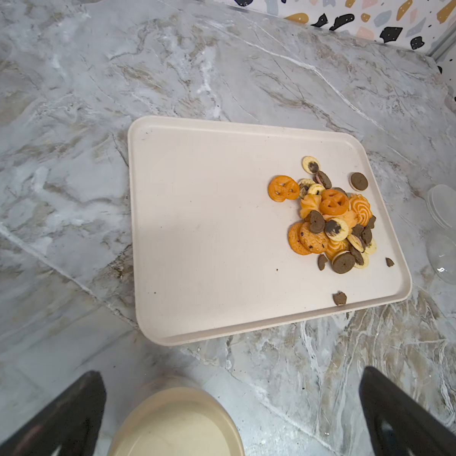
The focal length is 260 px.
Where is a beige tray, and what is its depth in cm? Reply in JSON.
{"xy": [223, 279], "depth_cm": 29.9}
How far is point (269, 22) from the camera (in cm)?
50.2
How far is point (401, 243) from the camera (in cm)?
41.2
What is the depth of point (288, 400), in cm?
28.0
